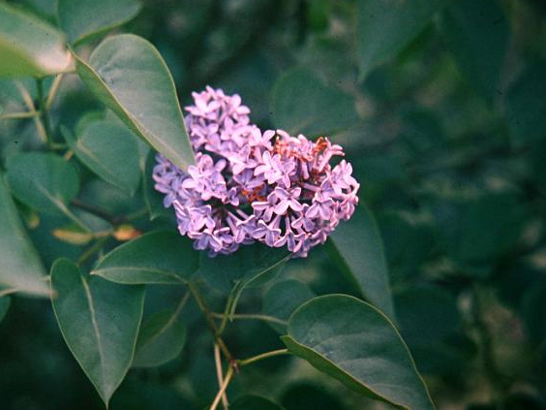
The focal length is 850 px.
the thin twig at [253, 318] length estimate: 34 mm
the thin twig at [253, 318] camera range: 385 mm
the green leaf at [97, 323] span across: 35 mm
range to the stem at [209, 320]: 374 mm
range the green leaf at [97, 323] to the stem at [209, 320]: 53 mm
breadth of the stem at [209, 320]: 3 mm
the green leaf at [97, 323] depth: 345 mm
